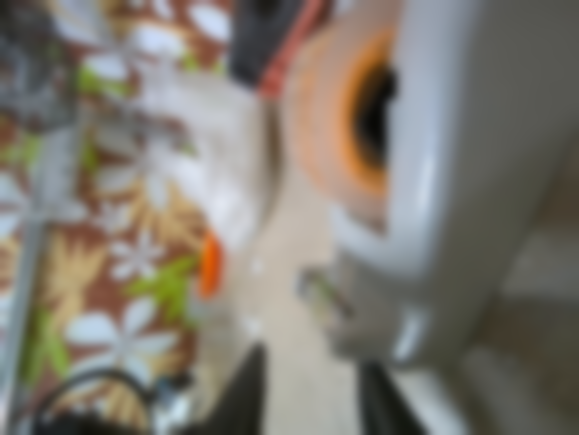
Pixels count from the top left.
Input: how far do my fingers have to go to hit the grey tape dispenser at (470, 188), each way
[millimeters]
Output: right by 37 mm, up by 68 mm, back by 10 mm
